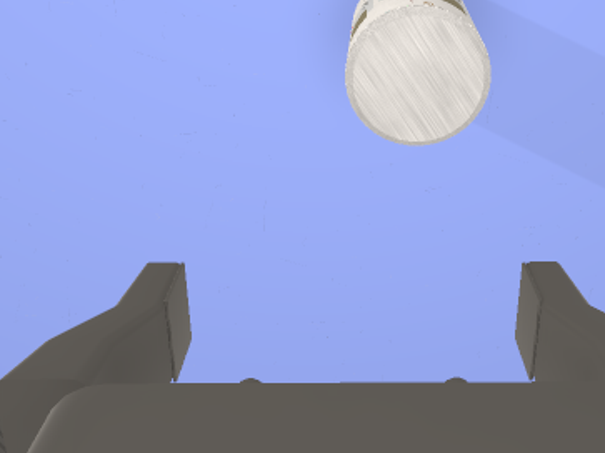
the can located at (415, 60) depth value	35.4 centimeters.
the spot at (375, 378) distance to camera	59.4 centimeters.
sensor-to-spot at (444, 430) distance	10.7 centimeters.
